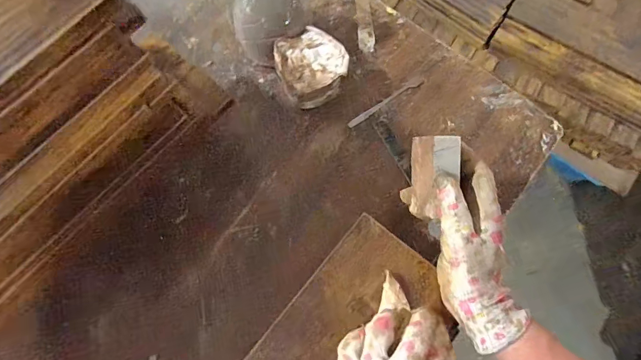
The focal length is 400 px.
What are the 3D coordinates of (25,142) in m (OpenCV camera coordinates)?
(-0.186, -0.024, 0.261)

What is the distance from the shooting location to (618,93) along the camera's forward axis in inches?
41.89

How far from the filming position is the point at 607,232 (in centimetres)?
119.9

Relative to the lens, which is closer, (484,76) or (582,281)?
(484,76)

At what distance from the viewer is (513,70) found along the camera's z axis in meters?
1.139

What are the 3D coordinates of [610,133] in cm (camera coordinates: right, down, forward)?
(82.7, -13.3, 110.7)

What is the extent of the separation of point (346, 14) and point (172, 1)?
0.759 feet

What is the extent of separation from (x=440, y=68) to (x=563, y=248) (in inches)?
42.04

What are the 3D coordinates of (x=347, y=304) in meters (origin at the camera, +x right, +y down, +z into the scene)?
(0.024, 0.109, 0.355)

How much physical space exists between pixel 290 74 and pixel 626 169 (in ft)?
3.730

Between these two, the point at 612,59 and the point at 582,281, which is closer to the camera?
the point at 612,59

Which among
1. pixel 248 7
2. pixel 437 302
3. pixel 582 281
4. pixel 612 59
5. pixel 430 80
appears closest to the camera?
pixel 437 302

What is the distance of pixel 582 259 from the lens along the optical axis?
4.086 feet

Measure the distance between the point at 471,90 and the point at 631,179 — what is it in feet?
3.110

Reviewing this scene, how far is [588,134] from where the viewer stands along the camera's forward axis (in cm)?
113.8

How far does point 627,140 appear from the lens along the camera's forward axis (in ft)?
3.571

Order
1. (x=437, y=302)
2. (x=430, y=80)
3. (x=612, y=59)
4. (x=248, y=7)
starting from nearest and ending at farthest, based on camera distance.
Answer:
(x=437, y=302) → (x=248, y=7) → (x=430, y=80) → (x=612, y=59)

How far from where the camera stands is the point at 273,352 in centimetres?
34.2

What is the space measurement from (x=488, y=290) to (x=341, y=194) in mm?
196

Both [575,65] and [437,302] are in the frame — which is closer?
[437,302]

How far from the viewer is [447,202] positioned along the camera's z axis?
306 mm

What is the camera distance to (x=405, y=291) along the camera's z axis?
0.359m

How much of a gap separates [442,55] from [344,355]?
38.7 centimetres
